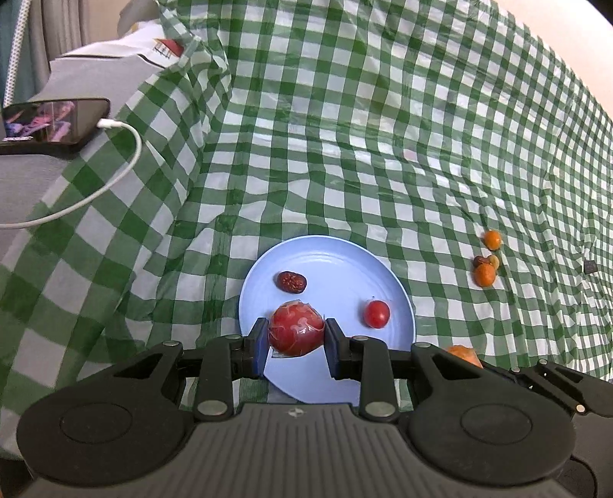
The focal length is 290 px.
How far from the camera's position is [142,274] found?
0.863 ft

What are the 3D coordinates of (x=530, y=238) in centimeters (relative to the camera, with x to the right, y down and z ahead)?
(54.9, -4.1, 50.6)

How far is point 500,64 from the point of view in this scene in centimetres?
42.5

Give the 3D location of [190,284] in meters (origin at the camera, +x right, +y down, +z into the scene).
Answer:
(-0.115, 0.031, 0.289)

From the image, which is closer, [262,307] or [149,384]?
[149,384]

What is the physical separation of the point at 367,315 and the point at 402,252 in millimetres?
133

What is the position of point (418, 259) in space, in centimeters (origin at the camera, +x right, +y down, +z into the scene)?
(17.8, 0.6, 39.4)

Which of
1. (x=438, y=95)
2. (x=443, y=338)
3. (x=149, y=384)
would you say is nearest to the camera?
(x=149, y=384)

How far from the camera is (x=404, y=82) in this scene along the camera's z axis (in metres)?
0.480

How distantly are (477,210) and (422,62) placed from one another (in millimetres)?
332

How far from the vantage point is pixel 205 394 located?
64 mm

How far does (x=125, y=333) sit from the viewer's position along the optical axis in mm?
210

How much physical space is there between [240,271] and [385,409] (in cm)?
27.0

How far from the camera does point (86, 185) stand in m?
0.185

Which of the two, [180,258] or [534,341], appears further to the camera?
[534,341]

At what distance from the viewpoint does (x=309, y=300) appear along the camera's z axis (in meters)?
0.314

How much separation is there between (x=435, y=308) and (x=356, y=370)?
0.995ft

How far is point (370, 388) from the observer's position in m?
0.069

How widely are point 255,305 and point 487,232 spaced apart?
445mm

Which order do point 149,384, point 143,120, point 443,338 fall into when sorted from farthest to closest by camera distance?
1. point 443,338
2. point 143,120
3. point 149,384

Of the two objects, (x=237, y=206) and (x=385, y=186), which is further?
(x=385, y=186)

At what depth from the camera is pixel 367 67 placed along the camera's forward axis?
1.488 feet

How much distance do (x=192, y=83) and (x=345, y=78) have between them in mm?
298
